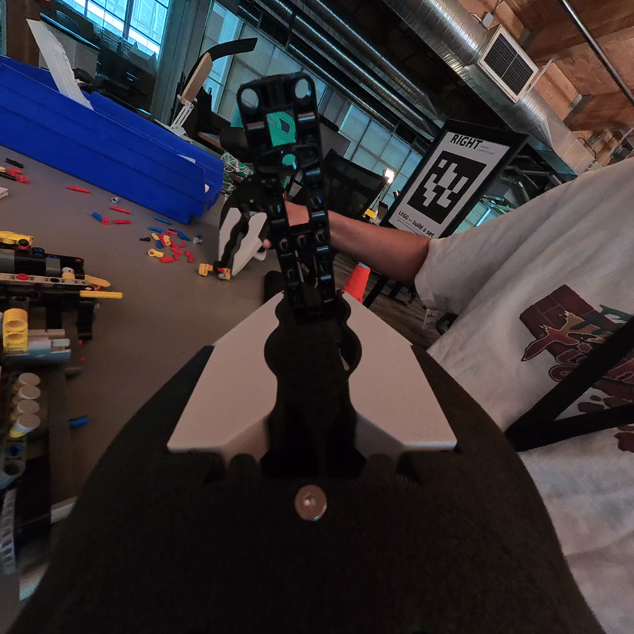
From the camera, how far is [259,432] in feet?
0.222

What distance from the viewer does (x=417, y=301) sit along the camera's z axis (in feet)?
14.435

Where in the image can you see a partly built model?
(37, 281)

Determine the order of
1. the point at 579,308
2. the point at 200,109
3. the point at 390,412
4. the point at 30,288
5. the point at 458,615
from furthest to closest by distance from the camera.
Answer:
the point at 200,109, the point at 579,308, the point at 30,288, the point at 390,412, the point at 458,615

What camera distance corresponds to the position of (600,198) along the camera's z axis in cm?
27.8

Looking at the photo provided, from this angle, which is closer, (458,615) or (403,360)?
(458,615)

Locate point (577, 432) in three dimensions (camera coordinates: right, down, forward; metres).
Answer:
(0.203, 0.090, 0.207)

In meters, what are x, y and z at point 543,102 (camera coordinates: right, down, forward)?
(2.712, -2.573, 3.187)

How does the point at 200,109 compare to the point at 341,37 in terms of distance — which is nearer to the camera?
the point at 200,109

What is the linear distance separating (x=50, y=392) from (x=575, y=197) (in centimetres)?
50.2

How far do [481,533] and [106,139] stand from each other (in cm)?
55.4

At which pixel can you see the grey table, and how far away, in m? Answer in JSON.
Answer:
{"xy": [164, 319], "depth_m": 0.259}

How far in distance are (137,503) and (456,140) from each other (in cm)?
87.9

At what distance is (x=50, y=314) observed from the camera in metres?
0.190

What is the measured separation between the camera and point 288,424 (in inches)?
8.23

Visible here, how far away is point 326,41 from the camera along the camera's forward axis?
15.490ft

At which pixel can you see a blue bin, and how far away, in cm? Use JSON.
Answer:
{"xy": [103, 151], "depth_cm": 39.0}

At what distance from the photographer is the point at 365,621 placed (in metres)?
0.037

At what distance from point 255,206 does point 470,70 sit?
4.132 m

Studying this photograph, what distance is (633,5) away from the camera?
228.3 cm
